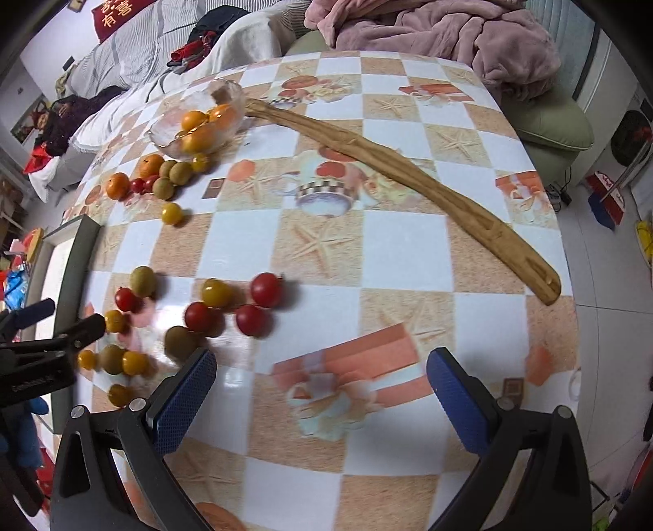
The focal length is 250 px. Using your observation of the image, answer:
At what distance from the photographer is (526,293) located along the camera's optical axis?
145 mm

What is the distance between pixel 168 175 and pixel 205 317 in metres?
0.177

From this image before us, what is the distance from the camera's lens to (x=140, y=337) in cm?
17.7

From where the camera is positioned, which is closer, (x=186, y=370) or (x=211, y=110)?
(x=186, y=370)

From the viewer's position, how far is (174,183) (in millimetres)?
221

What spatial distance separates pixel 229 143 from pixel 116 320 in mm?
221

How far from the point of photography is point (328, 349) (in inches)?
6.13

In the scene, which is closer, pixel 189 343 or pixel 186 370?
pixel 186 370

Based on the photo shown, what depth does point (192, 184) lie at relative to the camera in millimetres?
229

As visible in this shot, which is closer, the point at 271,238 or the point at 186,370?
the point at 186,370

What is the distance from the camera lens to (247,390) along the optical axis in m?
0.153

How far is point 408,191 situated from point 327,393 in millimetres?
164

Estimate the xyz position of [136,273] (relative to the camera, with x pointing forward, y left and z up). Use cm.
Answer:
(17.2, 15.7, 0.5)

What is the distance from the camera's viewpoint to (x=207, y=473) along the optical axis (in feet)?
0.432

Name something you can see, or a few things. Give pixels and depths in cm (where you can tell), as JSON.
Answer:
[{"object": "glass bowl", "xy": [234, 95]}, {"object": "long curved wooden tray", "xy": [408, 172], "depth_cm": 18.4}, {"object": "pink blanket", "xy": [429, 36]}]

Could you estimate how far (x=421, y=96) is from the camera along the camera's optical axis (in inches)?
9.22

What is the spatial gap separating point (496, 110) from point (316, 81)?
0.252m

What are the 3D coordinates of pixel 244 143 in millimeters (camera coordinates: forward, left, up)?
(240, 84, 150)
